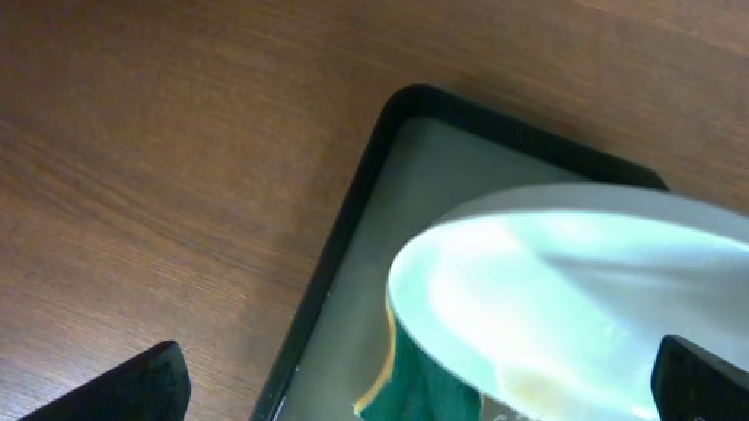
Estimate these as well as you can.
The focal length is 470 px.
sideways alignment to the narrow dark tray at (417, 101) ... 0.4 centimetres to the left
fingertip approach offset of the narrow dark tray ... 24.5 centimetres
